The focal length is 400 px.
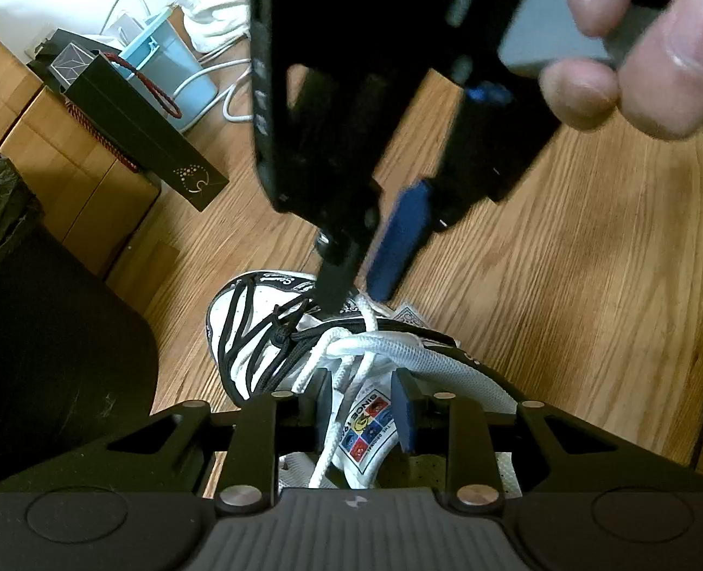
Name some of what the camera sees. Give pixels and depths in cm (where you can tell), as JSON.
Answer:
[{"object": "shoe", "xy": [279, 343], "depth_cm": 21.1}, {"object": "black bin", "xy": [30, 349], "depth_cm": 22.2}, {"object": "white lace", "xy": [331, 436]}, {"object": "wooden floor", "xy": [609, 268], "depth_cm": 22.5}]

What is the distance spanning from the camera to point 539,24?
0.214 feet

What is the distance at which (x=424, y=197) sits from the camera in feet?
0.450

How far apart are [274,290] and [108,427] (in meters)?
0.206

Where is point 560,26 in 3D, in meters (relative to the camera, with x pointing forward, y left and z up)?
(0.061, -0.042, 0.052)

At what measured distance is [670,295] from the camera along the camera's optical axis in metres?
0.197

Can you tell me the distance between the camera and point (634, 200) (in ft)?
0.769

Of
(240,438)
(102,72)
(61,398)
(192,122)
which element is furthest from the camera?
(192,122)

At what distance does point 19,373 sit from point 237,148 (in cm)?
37.1

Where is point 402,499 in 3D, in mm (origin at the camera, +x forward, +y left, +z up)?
(59, -8, -35)

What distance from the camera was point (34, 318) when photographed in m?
0.230

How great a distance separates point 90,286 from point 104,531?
1.098 feet

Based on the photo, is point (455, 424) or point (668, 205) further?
point (668, 205)

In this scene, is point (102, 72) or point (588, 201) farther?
point (102, 72)

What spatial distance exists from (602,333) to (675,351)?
0.051 meters

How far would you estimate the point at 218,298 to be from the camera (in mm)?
284

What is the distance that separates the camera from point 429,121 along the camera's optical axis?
1.166 ft

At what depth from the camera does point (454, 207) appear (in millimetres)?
141
